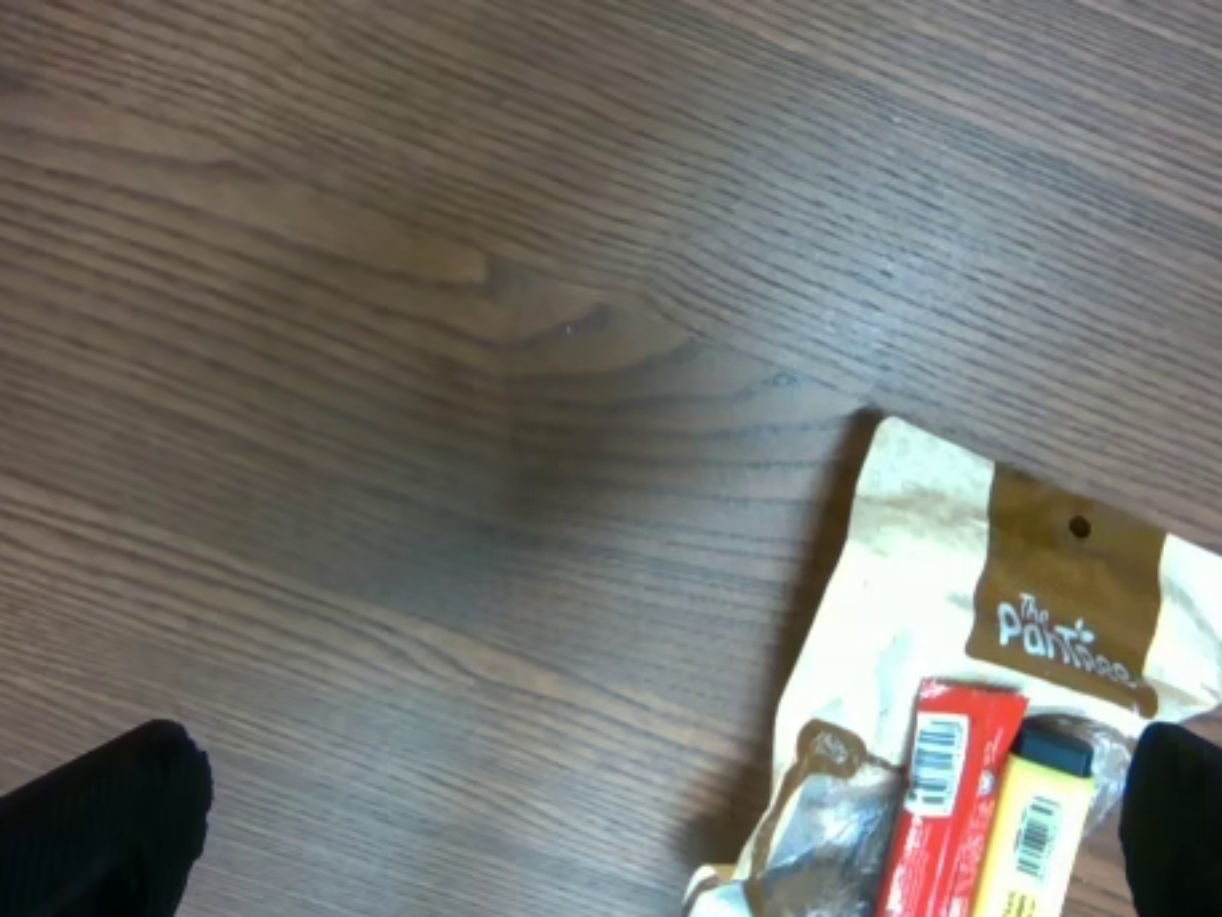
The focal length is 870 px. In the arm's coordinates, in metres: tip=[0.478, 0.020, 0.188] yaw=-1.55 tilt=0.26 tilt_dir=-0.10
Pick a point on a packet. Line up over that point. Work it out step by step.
Packet: pixel (1009, 586)
Going straight down, the gripper lands at: (628, 452)
Gap right in the image ≈ 0.116 m
Gap up in the image ≈ -0.035 m
Image right, in the arm's axes = (cos(yaw), sin(yaw)) = (cos(-1.55), sin(-1.55)) = (0.021, -1.000)
Image up, in the arm's axes = (-sin(yaw), cos(yaw)) = (1.000, 0.021)
Move = gap right × image right + gap up × image up = 0.116 × (0.021, -1.000) + (-0.035) × (1.000, 0.021) = (-0.033, -0.117) m
New position = tip + move = (0.478, 0.020) + (-0.033, -0.117) = (0.445, -0.097) m
Distance to move = √((-0.033)² + (-0.117)²) = 0.122 m
Lined up before the move (within 0.02 m)? 0.122 ≥ 0.02, so no
